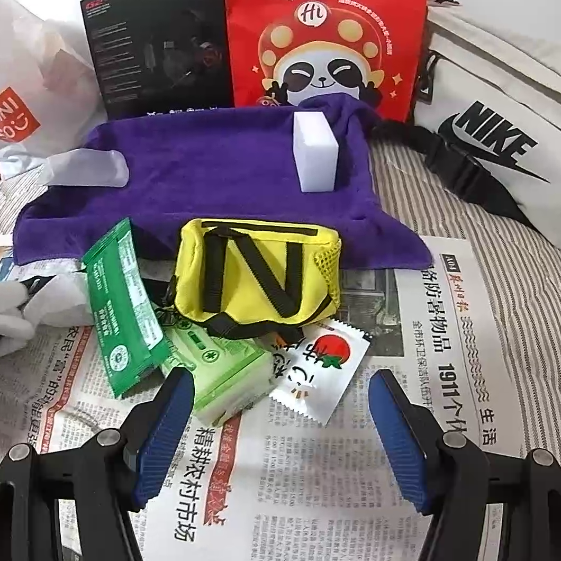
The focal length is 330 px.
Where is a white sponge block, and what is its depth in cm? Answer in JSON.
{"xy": [314, 143], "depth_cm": 25.7}
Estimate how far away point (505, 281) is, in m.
0.23
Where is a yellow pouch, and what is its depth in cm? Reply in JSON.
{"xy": [246, 280], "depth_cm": 19.4}
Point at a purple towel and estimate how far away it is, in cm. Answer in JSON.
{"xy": [208, 163], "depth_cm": 33.4}
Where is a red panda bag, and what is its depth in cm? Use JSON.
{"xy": [326, 15], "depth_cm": 26.7}
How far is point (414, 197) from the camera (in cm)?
29.9
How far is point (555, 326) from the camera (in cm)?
20.2
